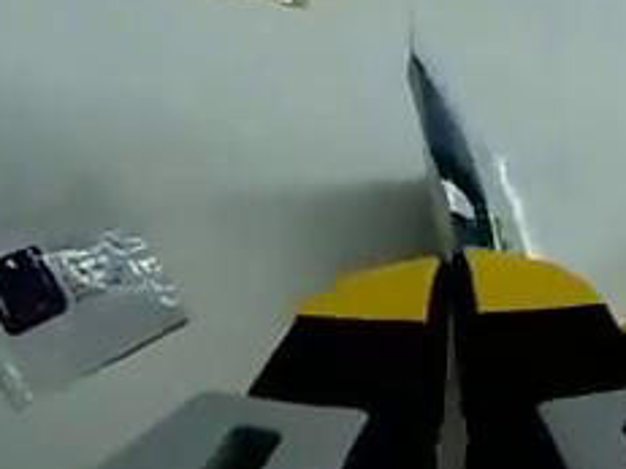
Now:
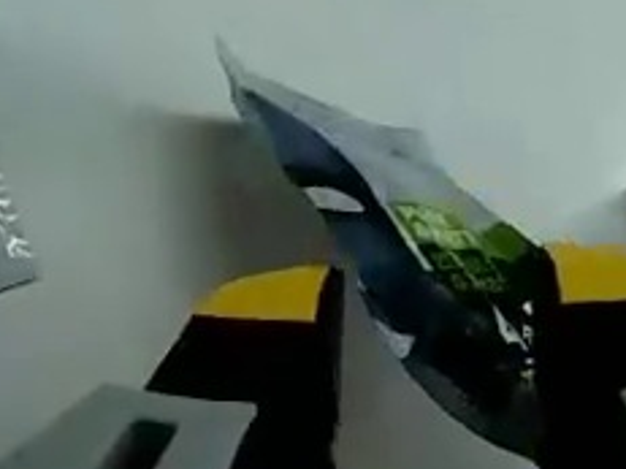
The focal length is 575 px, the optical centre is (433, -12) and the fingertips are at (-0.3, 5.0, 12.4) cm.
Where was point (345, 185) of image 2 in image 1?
[464, 186]
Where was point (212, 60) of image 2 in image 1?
[310, 103]
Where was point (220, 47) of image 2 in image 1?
[316, 89]
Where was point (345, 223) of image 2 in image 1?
[462, 225]
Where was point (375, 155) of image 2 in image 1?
[476, 156]
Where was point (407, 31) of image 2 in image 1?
[481, 43]
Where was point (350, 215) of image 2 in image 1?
[466, 217]
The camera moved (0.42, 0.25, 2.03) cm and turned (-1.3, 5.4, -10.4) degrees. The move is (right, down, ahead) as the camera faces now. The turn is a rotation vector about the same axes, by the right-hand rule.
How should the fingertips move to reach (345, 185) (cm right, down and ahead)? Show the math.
Match in image 1: (464, 186)
Lens distortion: too large to triangulate
Estimated depth ≈ 14.6 cm
Right of the camera ≈ -2.4 cm
Down from the camera ≈ 5.3 cm
From the fingertips = (right, down, depth) - fingertips = (-2.4, 5.3, 14.6) - (-0.3, 5.0, 12.4) = (-2.1, 0.3, 2.2) cm
Would closing now pinch that exact spot? no
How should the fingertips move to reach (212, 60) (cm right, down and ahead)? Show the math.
Match in image 1: (310, 103)
Lens distortion: too large to triangulate
Estimated depth ≈ 20.9 cm
Right of the camera ≈ -8.5 cm
Down from the camera ≈ 2.8 cm
From the fingertips = (right, down, depth) - fingertips = (-8.5, 2.8, 20.9) - (-0.3, 5.0, 12.4) = (-8.2, -2.2, 8.5) cm
Would closing now pinch that exact spot? no
